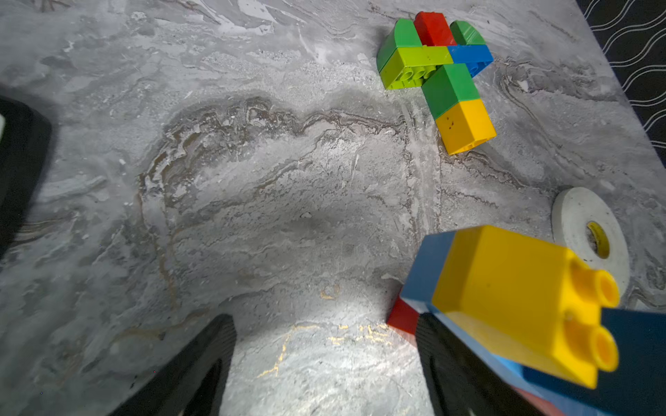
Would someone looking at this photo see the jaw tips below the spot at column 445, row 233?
Yes.
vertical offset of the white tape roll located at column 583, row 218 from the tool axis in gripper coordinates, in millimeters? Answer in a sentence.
In the gripper frame, the vertical correction needed to align with the white tape roll located at column 583, row 218 is 58 mm down.
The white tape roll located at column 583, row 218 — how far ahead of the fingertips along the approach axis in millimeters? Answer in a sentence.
Only counting the approach direction, the white tape roll located at column 583, row 218 is forward of the fingertip plane by 172 mm.
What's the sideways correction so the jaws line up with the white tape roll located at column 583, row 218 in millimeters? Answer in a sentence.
The lateral offset of the white tape roll located at column 583, row 218 from the gripper fingertips is 303 mm right.
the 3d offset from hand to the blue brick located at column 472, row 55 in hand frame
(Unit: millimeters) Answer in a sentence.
To bring the fingertips to the blue brick located at column 472, row 55, the gripper must move 152 mm right, 102 mm up and 218 mm forward.
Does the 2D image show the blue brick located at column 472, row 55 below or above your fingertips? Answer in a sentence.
In the 2D image, the blue brick located at column 472, row 55 is above the fingertips.
